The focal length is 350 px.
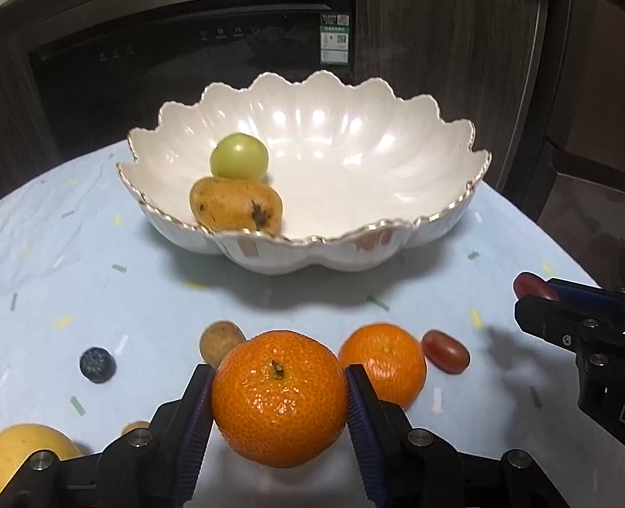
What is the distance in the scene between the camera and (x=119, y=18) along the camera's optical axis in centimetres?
39.9

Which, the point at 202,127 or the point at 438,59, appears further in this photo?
the point at 438,59

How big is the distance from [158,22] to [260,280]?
0.480 m

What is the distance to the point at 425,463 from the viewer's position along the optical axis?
6.3 centimetres

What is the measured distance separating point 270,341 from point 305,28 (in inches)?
19.75

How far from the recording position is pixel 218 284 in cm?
22.1

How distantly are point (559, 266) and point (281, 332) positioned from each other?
248 millimetres

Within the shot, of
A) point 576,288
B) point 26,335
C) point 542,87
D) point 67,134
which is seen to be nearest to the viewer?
point 576,288

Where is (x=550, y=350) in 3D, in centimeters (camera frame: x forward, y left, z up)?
(18.1, -15.8, -5.8)

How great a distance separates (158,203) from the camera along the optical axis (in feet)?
0.718

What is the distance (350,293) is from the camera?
21.7cm

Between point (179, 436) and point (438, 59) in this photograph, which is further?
point (438, 59)

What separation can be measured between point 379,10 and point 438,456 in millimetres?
550

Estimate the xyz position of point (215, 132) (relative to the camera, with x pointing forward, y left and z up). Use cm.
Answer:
(32.0, 9.3, 12.2)

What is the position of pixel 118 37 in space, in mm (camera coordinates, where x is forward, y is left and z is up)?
(424, 305, 370)

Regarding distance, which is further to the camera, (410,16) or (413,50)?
(413,50)

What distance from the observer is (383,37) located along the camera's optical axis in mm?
452

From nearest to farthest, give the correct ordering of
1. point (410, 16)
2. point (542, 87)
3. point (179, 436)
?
point (179, 436) < point (410, 16) < point (542, 87)

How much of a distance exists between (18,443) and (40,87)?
677mm

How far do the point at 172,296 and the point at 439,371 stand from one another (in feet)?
0.561

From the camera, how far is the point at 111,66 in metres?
0.458

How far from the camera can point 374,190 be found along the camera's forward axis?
0.293 m

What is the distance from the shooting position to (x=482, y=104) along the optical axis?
0.514m
